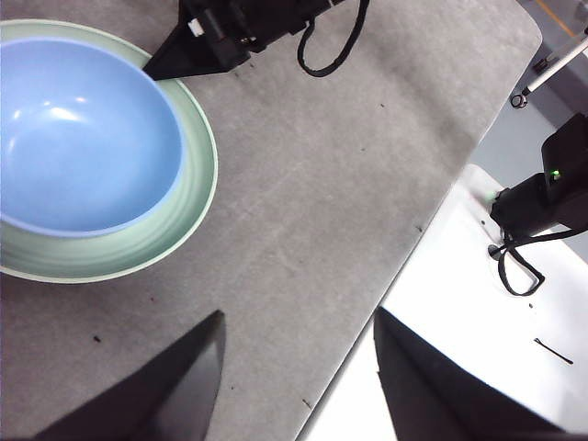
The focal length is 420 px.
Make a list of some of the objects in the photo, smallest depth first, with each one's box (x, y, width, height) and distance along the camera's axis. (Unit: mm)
- green plate: [0, 19, 218, 264], 251 mm
- blue bowl: [0, 39, 184, 198], 305 mm

